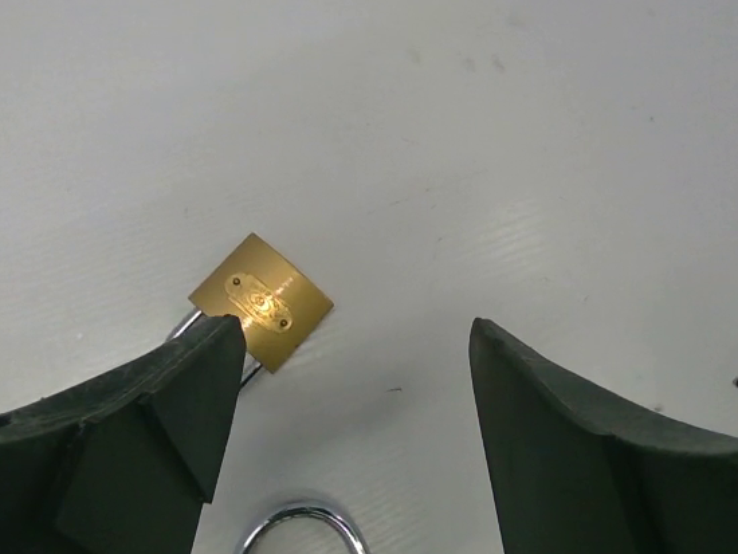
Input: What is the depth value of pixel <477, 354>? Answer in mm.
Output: Somewhere near 136 millimeters.
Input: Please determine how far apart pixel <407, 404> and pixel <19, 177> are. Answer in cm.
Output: Straight line: 19.8 centimeters.
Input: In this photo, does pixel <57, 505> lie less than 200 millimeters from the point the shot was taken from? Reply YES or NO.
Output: YES
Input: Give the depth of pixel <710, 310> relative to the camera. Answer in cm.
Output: 27.5 centimeters, roughly.
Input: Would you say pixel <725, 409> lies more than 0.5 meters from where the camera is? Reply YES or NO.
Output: NO
